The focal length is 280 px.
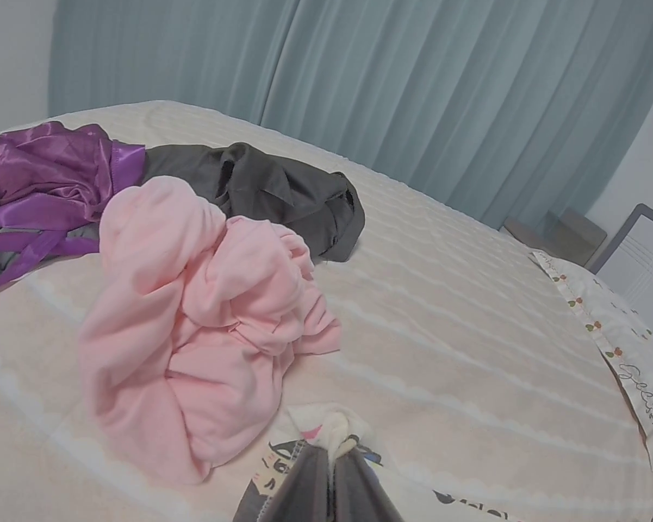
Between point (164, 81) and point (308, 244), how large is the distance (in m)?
1.46

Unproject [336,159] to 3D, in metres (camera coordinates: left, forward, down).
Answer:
(-0.033, 0.921, -0.336)

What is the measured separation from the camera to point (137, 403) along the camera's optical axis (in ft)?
0.35

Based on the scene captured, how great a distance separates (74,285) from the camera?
19.8 cm

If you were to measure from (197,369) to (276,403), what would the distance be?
0.06 m

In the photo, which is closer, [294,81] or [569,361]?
[569,361]

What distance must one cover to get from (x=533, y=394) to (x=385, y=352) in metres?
0.22

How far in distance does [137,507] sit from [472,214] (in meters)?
1.49

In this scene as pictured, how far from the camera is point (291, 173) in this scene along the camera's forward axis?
0.945ft

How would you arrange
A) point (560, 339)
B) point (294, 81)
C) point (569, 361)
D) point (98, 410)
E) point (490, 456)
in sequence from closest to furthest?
point (98, 410) → point (490, 456) → point (569, 361) → point (560, 339) → point (294, 81)

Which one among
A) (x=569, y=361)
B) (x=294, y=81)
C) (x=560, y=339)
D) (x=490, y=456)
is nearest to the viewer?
(x=490, y=456)

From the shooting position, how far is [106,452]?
0.11m

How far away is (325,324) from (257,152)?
0.530 ft

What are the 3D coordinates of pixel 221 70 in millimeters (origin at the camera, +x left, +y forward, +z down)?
(475, 1145, -889)

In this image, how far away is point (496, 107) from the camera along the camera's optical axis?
1046 mm

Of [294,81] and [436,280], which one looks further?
[294,81]

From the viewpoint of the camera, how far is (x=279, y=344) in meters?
0.16

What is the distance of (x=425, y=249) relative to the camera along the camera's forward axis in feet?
1.74

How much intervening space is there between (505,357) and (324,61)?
127.0 centimetres

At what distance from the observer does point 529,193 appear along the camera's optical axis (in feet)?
4.00

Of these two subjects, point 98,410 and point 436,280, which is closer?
point 98,410

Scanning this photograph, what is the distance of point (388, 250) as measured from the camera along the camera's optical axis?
18.28 inches

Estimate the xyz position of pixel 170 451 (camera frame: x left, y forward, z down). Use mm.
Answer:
(75, 104, 88)
